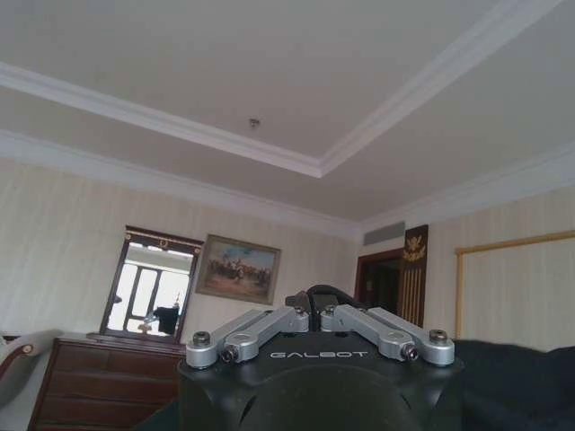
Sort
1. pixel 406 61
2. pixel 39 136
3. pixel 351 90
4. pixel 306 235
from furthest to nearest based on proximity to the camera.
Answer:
1. pixel 306 235
2. pixel 39 136
3. pixel 351 90
4. pixel 406 61

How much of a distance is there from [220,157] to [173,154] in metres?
0.445

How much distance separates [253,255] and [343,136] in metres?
1.701

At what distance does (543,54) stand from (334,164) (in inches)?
61.29

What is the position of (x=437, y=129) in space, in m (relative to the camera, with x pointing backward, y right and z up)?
(-2.144, 0.907, 0.550)

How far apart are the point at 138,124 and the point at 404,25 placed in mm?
1965

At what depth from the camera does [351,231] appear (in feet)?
13.907

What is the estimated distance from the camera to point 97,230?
3299 millimetres

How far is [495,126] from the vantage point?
2.020 meters

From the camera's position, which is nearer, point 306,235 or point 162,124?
point 162,124

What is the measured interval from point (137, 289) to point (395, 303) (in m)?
2.524

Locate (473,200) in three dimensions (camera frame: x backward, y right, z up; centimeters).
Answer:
(-270.8, 142.3, 14.9)

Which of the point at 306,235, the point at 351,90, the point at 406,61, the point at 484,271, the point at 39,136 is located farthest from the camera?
the point at 306,235

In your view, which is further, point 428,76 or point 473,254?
point 473,254

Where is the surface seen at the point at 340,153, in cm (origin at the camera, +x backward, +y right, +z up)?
(-275.1, 39.7, 51.4)

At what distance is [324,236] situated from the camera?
410.3 cm

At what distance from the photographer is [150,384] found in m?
2.776

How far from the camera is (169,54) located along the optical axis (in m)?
2.031

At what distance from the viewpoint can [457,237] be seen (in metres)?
2.780

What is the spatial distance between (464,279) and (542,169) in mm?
910

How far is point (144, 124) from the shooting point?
2660mm

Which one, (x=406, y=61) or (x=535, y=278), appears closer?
(x=406, y=61)

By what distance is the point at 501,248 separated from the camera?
2.385 metres
